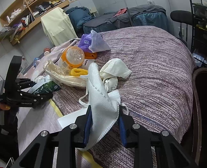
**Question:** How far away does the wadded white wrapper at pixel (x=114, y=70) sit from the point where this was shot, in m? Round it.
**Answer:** ~0.21 metres

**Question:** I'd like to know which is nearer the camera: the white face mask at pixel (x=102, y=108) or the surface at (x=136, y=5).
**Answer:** The white face mask at pixel (x=102, y=108)

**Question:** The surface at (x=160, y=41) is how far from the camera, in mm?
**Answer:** ~213 millimetres

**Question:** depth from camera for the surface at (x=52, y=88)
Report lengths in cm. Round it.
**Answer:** ~25 centimetres

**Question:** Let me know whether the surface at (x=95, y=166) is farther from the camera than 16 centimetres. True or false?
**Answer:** False

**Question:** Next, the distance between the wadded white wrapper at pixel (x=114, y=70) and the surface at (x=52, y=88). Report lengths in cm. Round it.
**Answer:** ~18 centimetres

